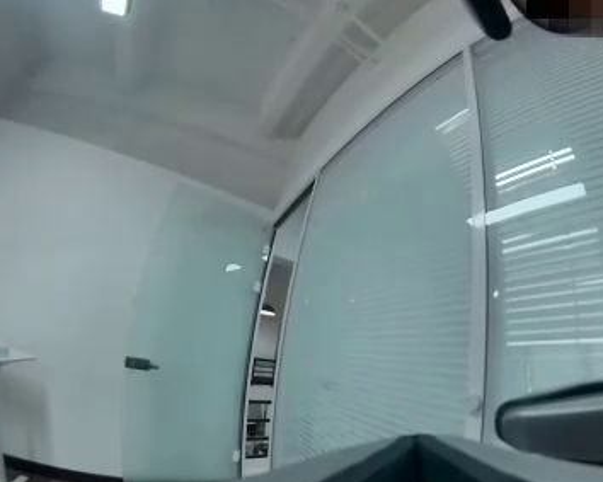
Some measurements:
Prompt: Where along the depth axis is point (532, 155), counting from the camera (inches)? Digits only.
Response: 16.9

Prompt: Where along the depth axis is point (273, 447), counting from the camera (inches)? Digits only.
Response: 42.4

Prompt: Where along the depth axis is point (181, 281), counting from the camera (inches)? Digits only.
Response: 81.7

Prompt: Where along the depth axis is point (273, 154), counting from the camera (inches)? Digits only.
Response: 122.8

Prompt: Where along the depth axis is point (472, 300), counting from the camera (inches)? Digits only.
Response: 16.4

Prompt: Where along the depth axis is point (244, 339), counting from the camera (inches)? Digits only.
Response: 83.9

